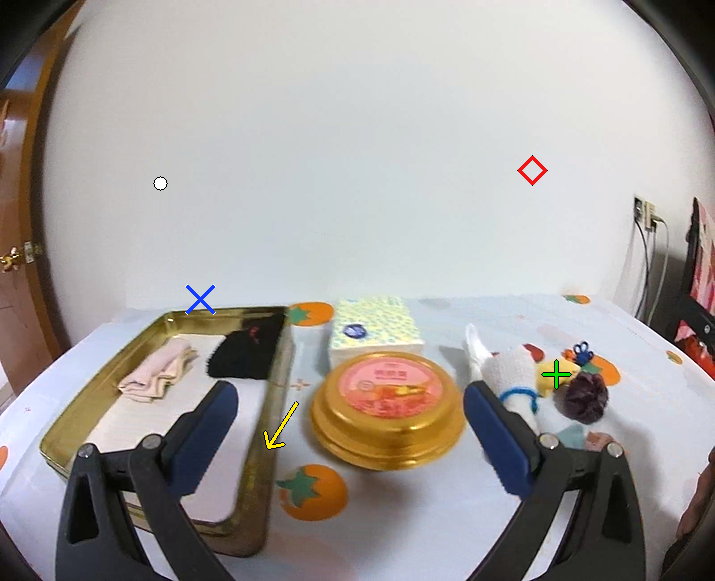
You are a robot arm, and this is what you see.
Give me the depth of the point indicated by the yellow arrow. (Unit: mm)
~168 mm
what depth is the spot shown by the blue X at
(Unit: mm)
~494 mm
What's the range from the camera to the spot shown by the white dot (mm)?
~397 mm
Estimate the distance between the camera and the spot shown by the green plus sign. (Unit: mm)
~227 mm
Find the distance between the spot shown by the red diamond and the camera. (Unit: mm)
~396 mm
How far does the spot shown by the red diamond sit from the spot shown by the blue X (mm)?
~712 mm
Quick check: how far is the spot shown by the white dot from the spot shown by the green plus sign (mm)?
~692 mm
